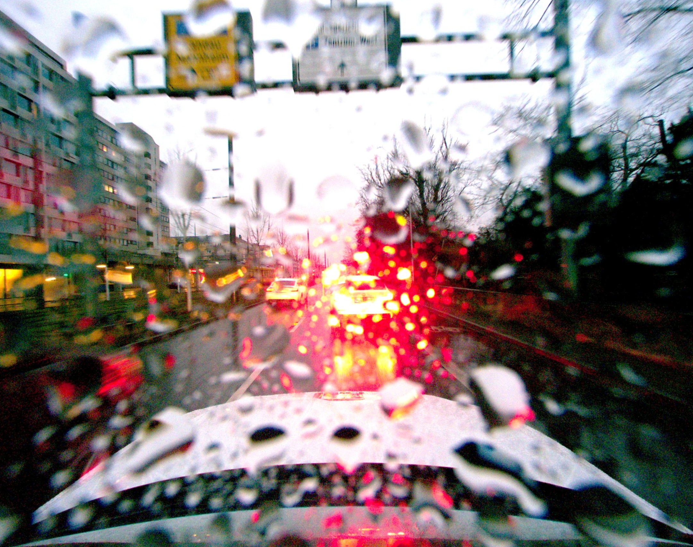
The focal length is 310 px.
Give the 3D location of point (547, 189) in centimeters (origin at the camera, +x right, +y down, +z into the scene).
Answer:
(434, -179, 697)

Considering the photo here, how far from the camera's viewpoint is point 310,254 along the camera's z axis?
52272mm

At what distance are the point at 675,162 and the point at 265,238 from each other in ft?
66.4

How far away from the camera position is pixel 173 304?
16.2 meters

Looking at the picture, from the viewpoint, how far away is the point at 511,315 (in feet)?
28.7

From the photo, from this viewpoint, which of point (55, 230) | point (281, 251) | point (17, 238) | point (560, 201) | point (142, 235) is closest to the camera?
point (560, 201)

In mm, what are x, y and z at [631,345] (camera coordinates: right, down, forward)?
(4574, 1148, 5224)

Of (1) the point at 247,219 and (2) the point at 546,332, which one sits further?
(1) the point at 247,219

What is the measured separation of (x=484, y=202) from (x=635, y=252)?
573 centimetres

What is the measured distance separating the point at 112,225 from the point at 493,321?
25433mm

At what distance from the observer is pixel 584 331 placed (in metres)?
6.17

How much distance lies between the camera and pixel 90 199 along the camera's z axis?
22.9 feet

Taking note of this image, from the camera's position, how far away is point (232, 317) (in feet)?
36.4

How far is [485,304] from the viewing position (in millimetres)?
10257

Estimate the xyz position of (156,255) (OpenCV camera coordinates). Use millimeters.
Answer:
(-45991, -4342, 73037)

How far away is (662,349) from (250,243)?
20.9m

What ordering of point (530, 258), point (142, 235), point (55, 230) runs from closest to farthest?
point (530, 258) → point (55, 230) → point (142, 235)

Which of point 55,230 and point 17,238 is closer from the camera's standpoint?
point 17,238

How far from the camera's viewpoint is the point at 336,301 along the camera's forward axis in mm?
8310

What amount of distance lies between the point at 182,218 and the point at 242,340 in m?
7.02

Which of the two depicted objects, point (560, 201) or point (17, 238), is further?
point (17, 238)

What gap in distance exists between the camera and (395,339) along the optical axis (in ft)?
26.7

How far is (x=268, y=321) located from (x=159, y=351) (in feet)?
28.1
